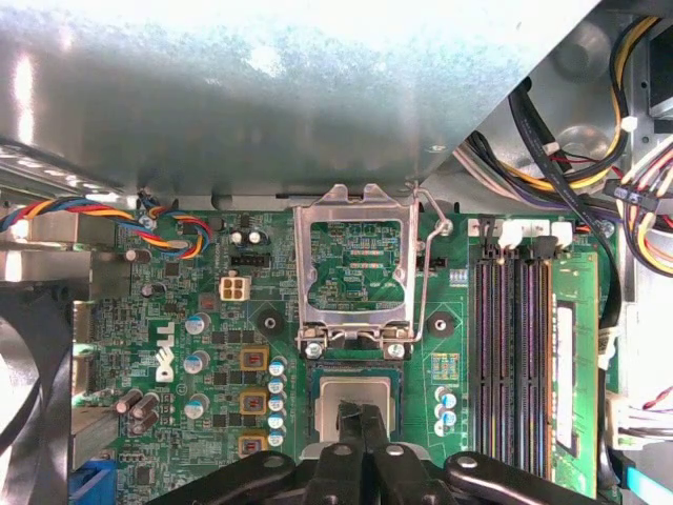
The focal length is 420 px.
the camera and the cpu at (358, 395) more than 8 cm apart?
yes
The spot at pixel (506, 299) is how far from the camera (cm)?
around 18 cm
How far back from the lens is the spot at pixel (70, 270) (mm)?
around 156 mm
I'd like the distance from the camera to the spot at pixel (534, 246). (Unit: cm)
around 17 cm
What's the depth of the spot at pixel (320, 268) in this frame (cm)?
around 19 cm
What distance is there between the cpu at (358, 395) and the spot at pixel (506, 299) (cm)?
around 8 cm
